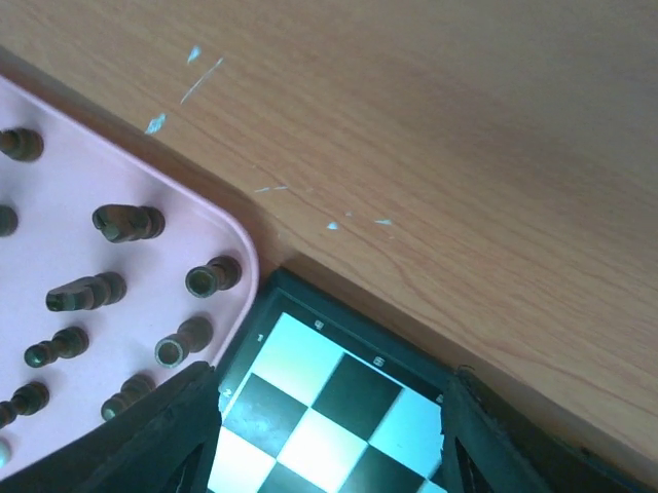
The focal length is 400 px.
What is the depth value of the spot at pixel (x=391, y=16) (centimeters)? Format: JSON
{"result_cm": 18.3}

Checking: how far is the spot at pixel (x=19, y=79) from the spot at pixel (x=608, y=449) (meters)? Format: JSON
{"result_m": 0.343}

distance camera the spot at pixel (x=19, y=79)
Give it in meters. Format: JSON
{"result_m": 0.202}

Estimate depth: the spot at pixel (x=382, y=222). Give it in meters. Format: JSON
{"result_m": 0.192}

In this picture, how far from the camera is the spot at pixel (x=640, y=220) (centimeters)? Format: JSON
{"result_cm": 18.0}

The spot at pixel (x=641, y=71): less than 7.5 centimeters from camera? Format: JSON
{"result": false}

